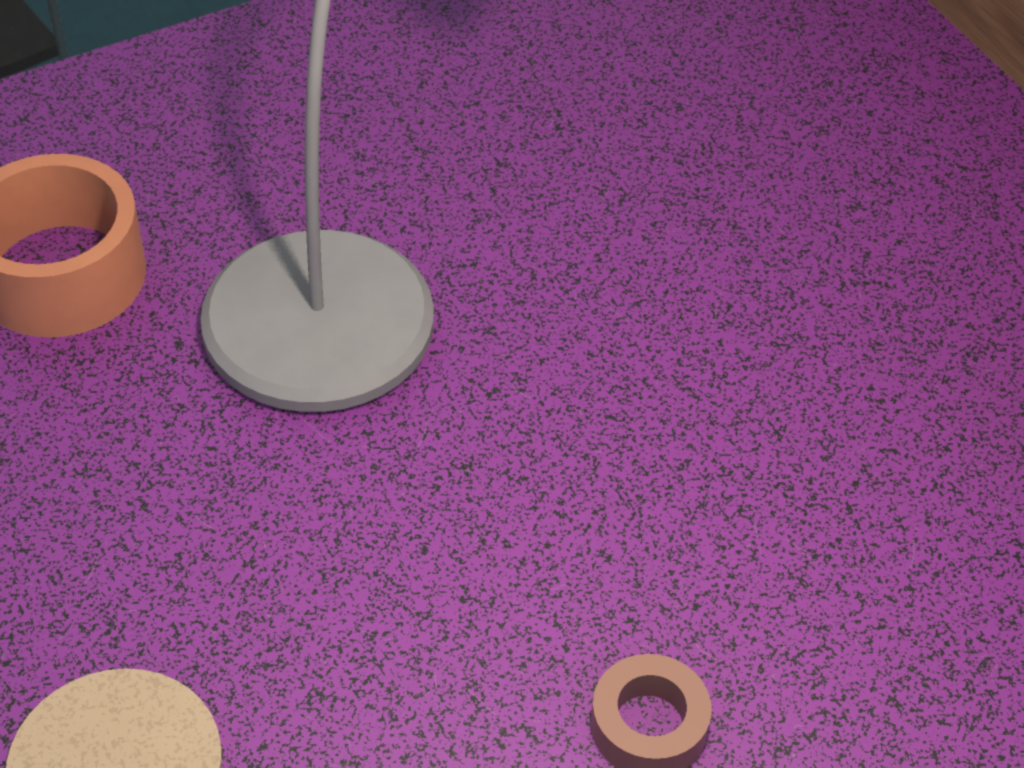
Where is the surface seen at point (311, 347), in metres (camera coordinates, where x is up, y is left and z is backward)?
(0.019, 0.107, -0.972)

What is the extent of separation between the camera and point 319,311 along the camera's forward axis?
0.988 meters

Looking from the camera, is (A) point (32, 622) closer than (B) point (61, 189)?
Yes

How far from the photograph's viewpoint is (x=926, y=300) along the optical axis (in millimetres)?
1030

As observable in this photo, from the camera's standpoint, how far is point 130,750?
0.832 metres

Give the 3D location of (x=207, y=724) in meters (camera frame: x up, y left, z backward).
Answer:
(-0.157, 0.141, -0.841)

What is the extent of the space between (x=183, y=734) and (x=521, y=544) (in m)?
0.192

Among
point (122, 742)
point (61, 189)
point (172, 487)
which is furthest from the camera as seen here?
point (61, 189)

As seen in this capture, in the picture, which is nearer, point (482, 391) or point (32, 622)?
point (32, 622)

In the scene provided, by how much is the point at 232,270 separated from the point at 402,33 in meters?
0.244

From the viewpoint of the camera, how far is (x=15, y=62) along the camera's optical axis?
2.066 m

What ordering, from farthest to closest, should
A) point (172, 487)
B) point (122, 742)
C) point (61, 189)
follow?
point (61, 189) > point (172, 487) > point (122, 742)

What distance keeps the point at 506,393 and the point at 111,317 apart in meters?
0.223

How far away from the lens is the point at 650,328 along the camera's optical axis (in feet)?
3.316

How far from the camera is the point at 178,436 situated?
3.129ft

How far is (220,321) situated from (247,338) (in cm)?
2.0

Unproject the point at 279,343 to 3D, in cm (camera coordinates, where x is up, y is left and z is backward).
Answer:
(2.2, 12.4, -97.3)

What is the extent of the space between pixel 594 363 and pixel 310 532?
0.186m

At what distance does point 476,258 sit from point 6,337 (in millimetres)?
264

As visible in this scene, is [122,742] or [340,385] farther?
[340,385]

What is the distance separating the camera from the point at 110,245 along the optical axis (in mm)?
974

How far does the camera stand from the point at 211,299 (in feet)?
3.254

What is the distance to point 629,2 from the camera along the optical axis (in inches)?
46.98
